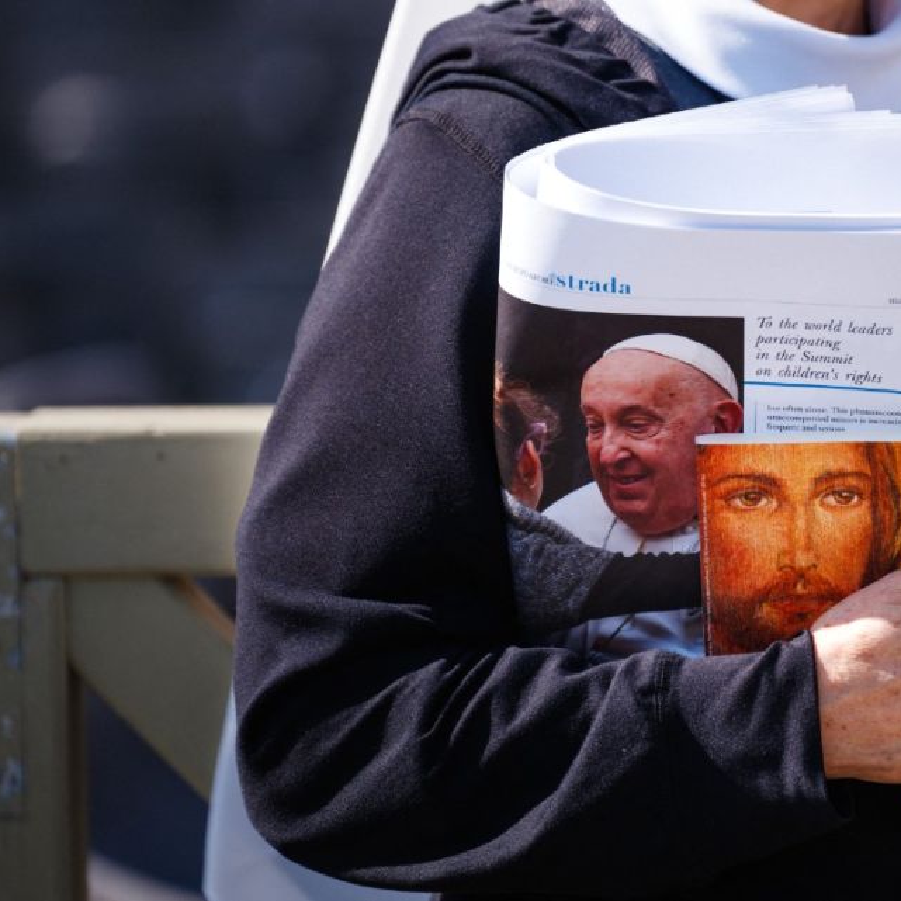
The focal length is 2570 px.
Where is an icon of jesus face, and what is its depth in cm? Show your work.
Position in the image: (792, 534)
Endpoints: (707, 643), (877, 444)
Size in the image = √((877 − 707)² + (643 − 444)²) = 262 px
Actual size ≈ 12.0 cm
Distance = focal length × actual size / size in the image = 2570 × 12.0 / 262 = 117.7 cm
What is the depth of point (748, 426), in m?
1.178
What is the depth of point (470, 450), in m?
1.182
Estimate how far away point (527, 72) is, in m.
1.248
